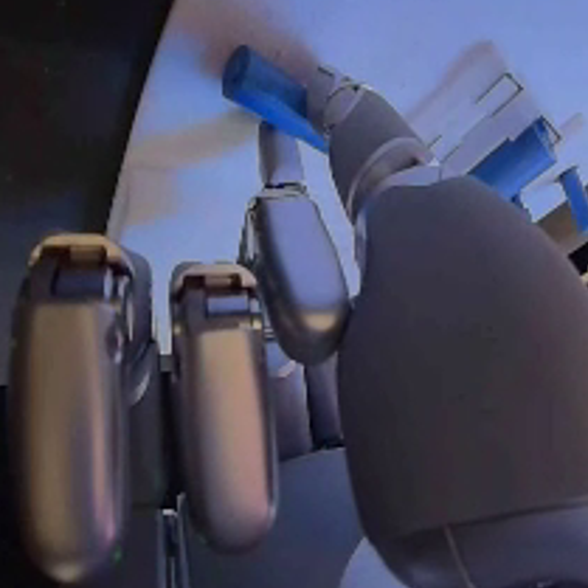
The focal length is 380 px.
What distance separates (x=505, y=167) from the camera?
0.157 metres

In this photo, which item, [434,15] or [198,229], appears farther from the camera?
[198,229]

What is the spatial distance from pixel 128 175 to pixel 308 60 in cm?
7.7

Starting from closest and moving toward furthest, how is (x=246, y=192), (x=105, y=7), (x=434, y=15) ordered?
(x=105, y=7)
(x=434, y=15)
(x=246, y=192)

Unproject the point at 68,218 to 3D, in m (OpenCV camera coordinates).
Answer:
(-0.100, -0.023, 0.153)

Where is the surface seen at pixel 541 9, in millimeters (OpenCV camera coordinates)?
(96, -89, 109)

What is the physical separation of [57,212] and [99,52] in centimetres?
7.3

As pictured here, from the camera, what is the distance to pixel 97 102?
0.362ft

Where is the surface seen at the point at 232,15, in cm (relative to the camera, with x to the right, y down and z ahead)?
(-2.0, -6.1, 9.4)

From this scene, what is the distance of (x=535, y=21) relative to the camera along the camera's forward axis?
0.114 metres

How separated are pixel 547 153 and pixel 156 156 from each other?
0.172 meters

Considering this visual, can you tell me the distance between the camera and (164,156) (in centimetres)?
13.4

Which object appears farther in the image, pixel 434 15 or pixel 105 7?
pixel 434 15

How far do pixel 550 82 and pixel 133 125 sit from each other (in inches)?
7.54

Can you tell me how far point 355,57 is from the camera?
11.7 cm

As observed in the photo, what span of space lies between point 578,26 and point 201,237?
0.656 ft

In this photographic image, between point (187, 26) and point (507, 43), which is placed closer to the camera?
point (187, 26)

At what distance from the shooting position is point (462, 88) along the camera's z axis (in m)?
0.135

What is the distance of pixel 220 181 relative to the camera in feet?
0.511

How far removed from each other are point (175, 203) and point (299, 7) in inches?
3.55

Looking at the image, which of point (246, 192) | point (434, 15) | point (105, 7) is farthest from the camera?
point (246, 192)

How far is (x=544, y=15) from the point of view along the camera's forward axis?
112 mm

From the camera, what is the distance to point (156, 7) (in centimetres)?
9.0
